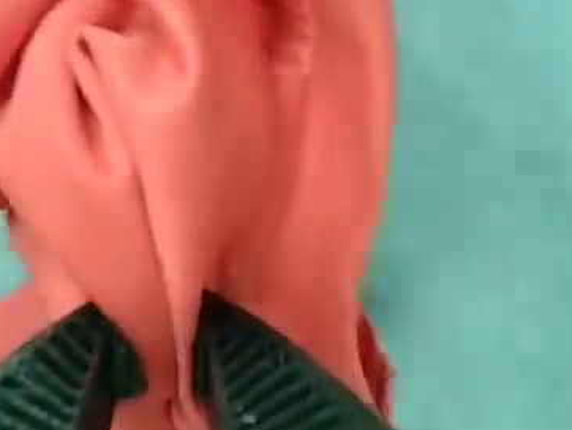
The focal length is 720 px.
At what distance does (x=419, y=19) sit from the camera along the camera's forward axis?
0.940 feet

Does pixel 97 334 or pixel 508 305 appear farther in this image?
pixel 508 305

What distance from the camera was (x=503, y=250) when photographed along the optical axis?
0.968ft

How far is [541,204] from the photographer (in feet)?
0.971

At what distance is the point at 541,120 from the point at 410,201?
0.196 feet

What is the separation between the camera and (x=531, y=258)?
29.7 centimetres

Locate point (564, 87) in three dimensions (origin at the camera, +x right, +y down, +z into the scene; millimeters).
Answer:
(108, -50, 295)

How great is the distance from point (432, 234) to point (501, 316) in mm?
42

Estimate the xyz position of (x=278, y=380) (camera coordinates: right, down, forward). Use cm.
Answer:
(-0.1, 2.3, 10.4)

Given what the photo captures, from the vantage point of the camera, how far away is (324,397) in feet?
0.328

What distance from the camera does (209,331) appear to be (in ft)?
0.387

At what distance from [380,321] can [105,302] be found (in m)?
0.184

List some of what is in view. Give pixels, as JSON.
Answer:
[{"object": "crumpled red shirt", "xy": [163, 65]}]

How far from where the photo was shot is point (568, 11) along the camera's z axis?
29.4cm

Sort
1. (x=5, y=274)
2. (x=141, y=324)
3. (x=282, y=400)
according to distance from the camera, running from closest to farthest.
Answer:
1. (x=282, y=400)
2. (x=141, y=324)
3. (x=5, y=274)

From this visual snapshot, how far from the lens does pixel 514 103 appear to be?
0.292 metres
